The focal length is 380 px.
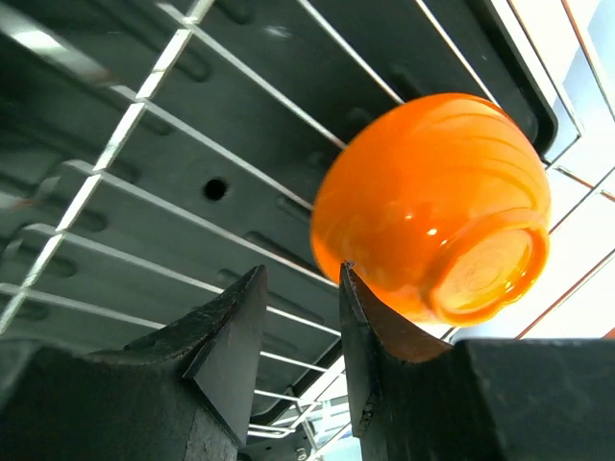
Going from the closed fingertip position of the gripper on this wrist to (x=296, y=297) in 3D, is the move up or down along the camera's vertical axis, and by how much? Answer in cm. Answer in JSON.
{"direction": "down", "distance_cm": 2.7}

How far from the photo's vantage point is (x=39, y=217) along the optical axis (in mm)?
171

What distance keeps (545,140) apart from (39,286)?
0.29 m

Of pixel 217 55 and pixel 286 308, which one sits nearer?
pixel 217 55

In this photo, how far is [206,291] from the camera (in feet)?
0.74

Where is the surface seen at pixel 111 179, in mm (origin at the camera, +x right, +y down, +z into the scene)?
(-94, -23, 174)

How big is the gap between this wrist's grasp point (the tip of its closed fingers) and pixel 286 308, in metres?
0.11

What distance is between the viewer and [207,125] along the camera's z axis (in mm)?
176

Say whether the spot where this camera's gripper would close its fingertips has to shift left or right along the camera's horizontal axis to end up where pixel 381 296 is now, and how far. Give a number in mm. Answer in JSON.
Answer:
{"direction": "right", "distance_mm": 33}

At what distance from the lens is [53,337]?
0.679 feet

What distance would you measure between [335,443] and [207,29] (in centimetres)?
44.6

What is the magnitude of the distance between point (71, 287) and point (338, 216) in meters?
0.14

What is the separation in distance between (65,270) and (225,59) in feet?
0.43

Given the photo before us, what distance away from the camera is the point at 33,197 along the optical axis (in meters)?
0.17

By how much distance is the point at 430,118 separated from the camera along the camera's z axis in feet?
0.49

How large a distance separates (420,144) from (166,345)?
11.5 centimetres

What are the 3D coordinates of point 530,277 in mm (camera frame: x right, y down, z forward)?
(95, 21, 165)

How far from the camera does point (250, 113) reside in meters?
0.18

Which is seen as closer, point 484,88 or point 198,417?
point 198,417

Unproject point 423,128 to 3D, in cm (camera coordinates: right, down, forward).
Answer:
(4.3, -3.9, 14.8)

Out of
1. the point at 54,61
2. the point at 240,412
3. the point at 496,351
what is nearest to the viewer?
the point at 496,351

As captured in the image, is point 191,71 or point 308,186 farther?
point 308,186

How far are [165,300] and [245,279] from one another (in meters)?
0.12

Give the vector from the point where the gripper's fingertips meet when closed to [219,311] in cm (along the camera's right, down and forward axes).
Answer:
(-1.9, 0.3, -5.3)

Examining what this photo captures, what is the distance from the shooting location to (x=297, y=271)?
239 millimetres

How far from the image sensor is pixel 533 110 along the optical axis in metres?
0.22

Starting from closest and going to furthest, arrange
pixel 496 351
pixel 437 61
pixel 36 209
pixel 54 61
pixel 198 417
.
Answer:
pixel 496 351 < pixel 198 417 < pixel 54 61 < pixel 36 209 < pixel 437 61
